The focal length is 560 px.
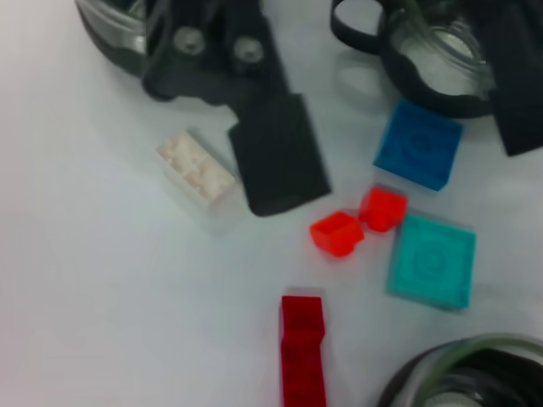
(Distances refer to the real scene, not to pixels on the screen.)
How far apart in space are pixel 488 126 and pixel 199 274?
5.93 inches

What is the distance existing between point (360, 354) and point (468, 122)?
0.121 meters

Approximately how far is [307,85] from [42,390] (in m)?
0.164

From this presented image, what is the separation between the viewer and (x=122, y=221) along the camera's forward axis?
224 millimetres

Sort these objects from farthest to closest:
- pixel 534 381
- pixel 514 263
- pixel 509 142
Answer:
1. pixel 514 263
2. pixel 534 381
3. pixel 509 142

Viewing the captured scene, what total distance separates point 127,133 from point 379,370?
0.141 metres

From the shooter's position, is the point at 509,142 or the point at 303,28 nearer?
the point at 509,142

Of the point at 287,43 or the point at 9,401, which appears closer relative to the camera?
the point at 9,401

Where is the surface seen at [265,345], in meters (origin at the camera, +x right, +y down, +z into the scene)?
(-0.002, 0.055, 0.215)

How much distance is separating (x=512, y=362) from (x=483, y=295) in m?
0.034

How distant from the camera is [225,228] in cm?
22.9

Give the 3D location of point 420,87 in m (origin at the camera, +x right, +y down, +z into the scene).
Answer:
(0.064, -0.050, 0.241)

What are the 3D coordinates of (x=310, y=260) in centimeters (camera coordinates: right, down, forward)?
(1.6, 2.4, 22.9)

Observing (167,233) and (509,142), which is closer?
(509,142)

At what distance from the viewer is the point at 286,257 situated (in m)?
0.228

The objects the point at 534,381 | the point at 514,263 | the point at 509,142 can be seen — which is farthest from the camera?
the point at 514,263

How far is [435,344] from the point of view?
0.224 m

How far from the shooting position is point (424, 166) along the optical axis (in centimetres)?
23.9

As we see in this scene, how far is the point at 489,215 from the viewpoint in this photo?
0.810 ft

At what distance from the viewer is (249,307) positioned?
0.220m

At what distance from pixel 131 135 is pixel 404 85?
120mm

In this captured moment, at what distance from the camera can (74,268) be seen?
21.6 cm

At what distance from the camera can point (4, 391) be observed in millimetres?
198
